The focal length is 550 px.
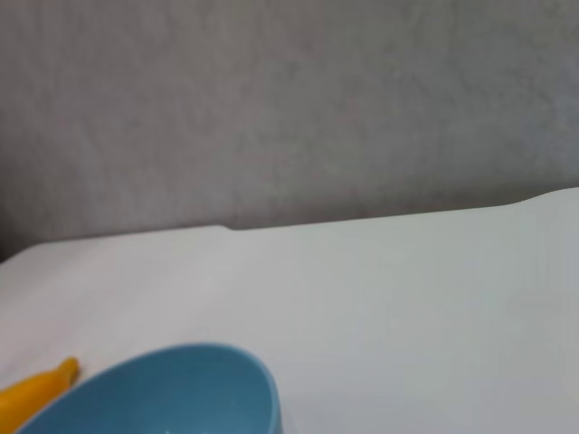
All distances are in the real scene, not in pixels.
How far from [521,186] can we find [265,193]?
0.954 feet

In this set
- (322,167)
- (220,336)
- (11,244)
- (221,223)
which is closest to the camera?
(220,336)

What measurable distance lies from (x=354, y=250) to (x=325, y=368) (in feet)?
0.595

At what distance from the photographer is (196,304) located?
516 mm

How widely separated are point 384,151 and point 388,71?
0.085 metres

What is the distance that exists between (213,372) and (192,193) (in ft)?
1.434

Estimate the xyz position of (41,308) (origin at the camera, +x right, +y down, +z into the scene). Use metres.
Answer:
(-0.287, 0.102, 0.623)

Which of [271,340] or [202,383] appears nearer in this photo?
[202,383]

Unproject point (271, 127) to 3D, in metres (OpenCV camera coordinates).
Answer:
(-0.027, -0.104, 0.623)

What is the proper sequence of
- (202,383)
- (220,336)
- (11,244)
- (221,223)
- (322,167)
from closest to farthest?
(202,383) → (220,336) → (322,167) → (221,223) → (11,244)

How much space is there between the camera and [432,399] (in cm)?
31.1

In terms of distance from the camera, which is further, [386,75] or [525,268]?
[386,75]

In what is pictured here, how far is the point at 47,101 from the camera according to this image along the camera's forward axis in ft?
2.462

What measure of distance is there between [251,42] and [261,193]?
0.181 metres

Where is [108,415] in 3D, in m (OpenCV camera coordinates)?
(-0.106, 0.111, 0.312)

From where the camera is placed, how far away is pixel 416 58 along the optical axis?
1.711 ft

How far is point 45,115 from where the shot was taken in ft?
2.508

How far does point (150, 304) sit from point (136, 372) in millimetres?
232

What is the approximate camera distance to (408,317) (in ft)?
1.296

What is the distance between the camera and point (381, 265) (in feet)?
1.589

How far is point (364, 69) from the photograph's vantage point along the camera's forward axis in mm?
547

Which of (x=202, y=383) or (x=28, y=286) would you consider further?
(x=28, y=286)

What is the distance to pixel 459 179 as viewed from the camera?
56.6 cm
